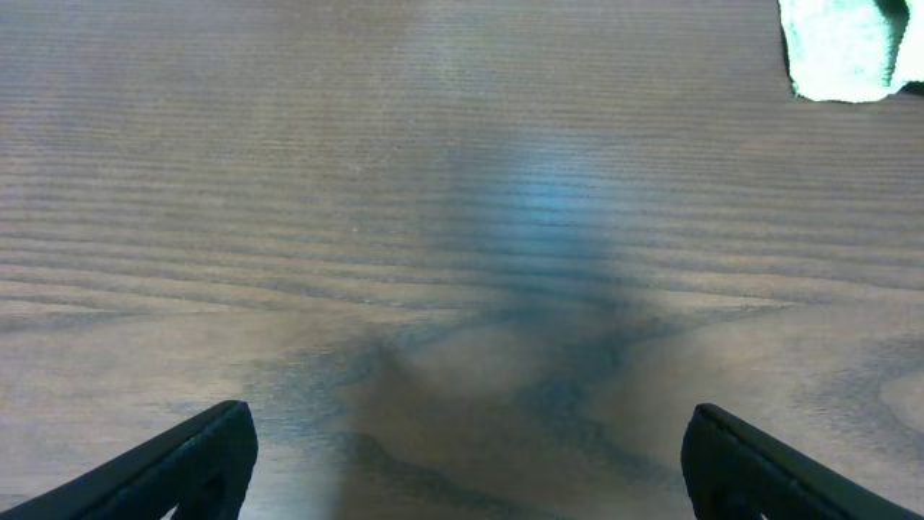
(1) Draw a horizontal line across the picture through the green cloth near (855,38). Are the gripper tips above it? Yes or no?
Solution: no
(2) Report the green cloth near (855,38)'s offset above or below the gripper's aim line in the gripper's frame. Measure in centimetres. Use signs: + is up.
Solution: +7.0
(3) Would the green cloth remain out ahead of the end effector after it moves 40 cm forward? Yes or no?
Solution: no
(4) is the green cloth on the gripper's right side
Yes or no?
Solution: yes
